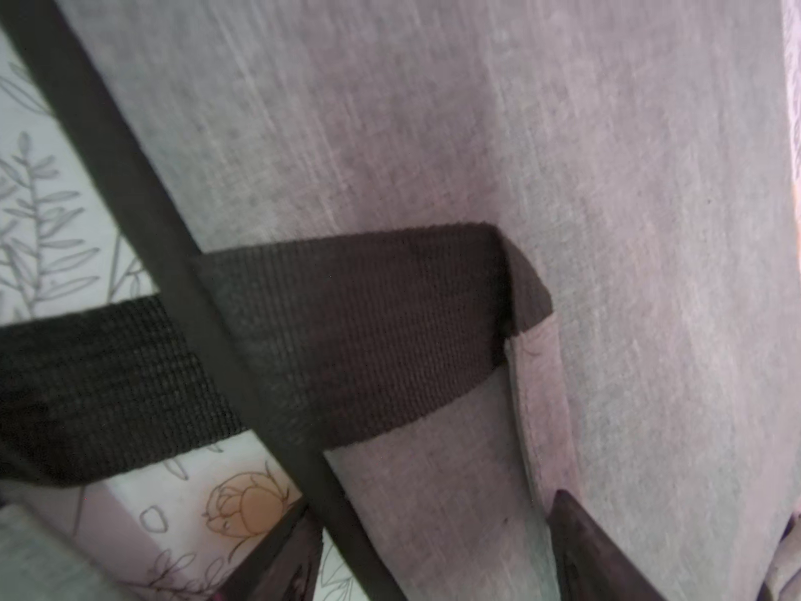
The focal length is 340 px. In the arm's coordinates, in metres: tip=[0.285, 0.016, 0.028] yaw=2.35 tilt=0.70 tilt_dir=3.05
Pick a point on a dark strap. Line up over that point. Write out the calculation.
Dark strap: at (95, 397)
Spot straight below the gripper: (440, 501)
Error right in the picture ≈ -0.074 m
Error up in the picture ≈ 0.034 m
Picture right, in the arm's axes = (cos(yaw), sin(yaw)) = (cos(2.35), sin(2.35)) = (-0.703, 0.711)
Picture up, in the arm's axes = (-sin(yaw), cos(yaw)) = (-0.711, -0.703)
Move = error right × picture right + error up × picture up = -0.074 × (-0.703, 0.711) + 0.034 × (-0.711, -0.703) = (0.028, -0.077) m
New position = tip + move = (0.285, 0.016) + (0.028, -0.077) = (0.313, -0.061) m
Length of the move = √(0.028² + (-0.077)²) = 0.082 m
Already lined up (within 0.02 m)? 0.082 ≥ 0.02, so no
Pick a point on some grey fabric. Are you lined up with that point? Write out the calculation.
Grey fabric: at (589, 123)
Spot straight below the gripper: (440, 501)
Error right in the picture ≈ 0.053 m
Error up in the picture ≈ 0.108 m
Picture right, in the arm's axes = (cos(yaw), sin(yaw)) = (cos(2.35), sin(2.35)) = (-0.703, 0.711)
Picture up, in the arm's axes = (-sin(yaw), cos(yaw)) = (-0.711, -0.703)
Move = error right × picture right + error up × picture up = 0.053 × (-0.703, 0.711) + 0.108 × (-0.711, -0.703) = (-0.114, -0.038) m
New position = tip + move = (0.285, 0.016) + (-0.114, -0.038) = (0.171, -0.022) m
Length of the move = √((-0.114)² + (-0.038)²) = 0.120 m
Lined up (within 0.02 m)? 0.120 ≥ 0.02, so no
